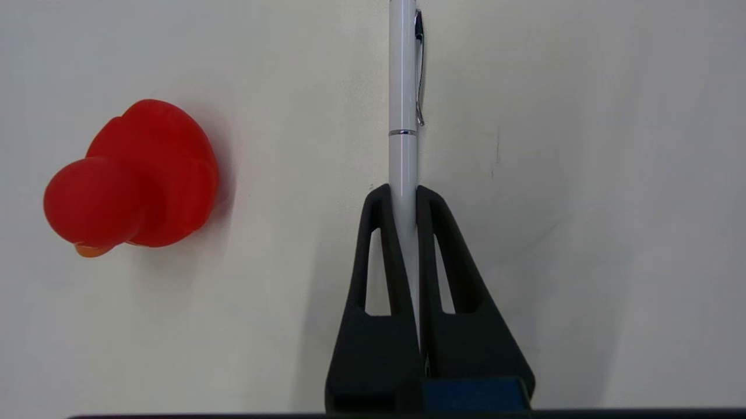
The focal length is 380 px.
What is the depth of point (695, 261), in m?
0.13
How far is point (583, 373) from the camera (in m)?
0.13
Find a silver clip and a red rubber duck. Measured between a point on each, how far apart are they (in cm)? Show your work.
Silver clip: at (421, 123), depth ≈ 13.3 cm
Red rubber duck: at (130, 195), depth ≈ 11.3 cm
Offset in the image plane ≈ 9.4 cm
Depth offset = 13.3 - 11.3 = 2.0 cm
Distance = √(offset in the image plane² + depth offset²) = √(9.4² + 2.0²) = 9.6 cm
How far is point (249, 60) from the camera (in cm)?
13.9
